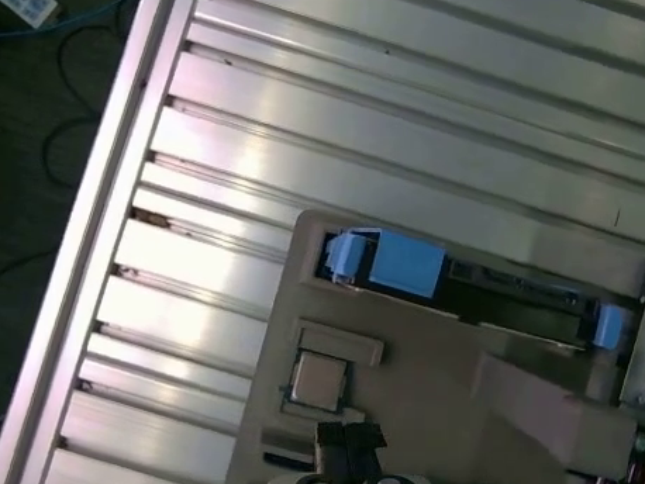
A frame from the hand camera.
Determine whether the disk at pixel (404,266) or the spot at pixel (59,425) is closer to the camera.
the disk at pixel (404,266)

Find the depth of the small chip at pixel (316,381).
14.1 in

what's the real distance the spot at pixel (0,109) to the disk at pixel (404,266)
48.8 in

What's the 3D distance the spot at pixel (64,97) to the small chip at pixel (316,381)?
42.4 in

